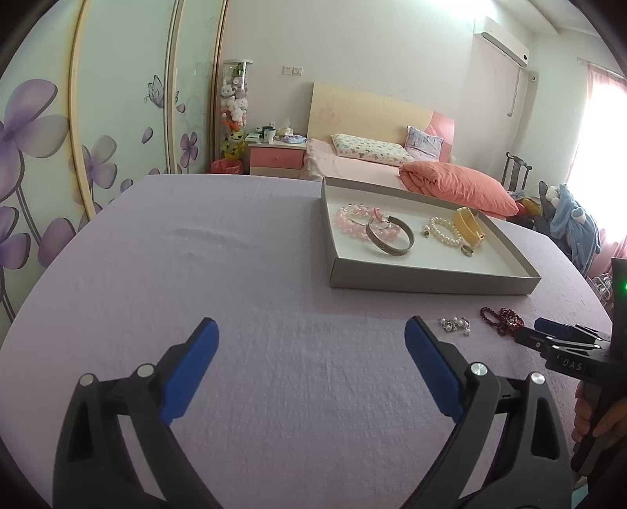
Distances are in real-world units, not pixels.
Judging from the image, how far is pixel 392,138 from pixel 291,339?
2.303 meters
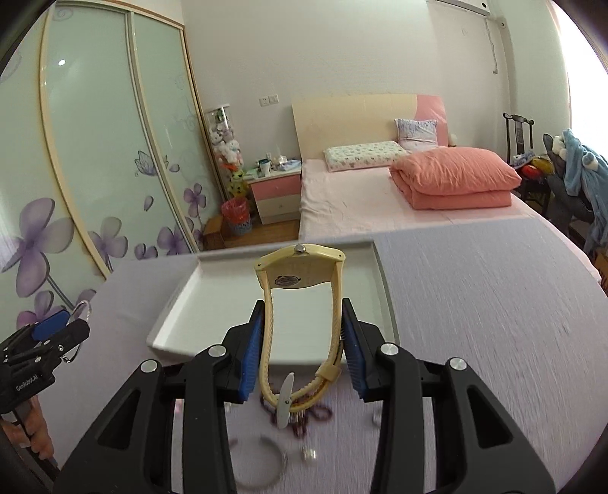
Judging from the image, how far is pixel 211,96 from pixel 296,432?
2.463 meters
